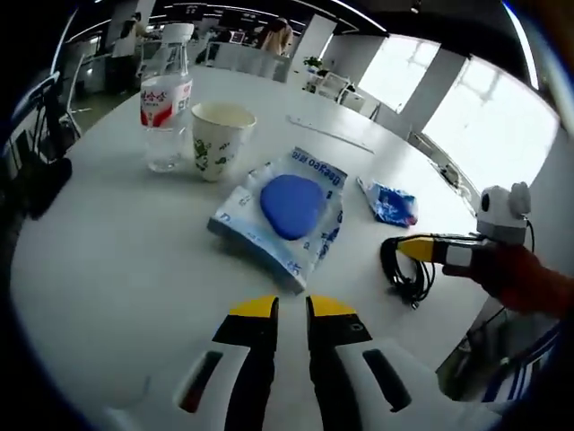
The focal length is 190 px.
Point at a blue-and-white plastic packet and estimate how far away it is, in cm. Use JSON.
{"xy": [239, 220], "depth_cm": 17.1}
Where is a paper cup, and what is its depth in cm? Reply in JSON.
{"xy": [221, 125], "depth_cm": 15.3}
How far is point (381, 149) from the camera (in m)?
0.620
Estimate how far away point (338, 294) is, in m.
0.177
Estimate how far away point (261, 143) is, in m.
0.310
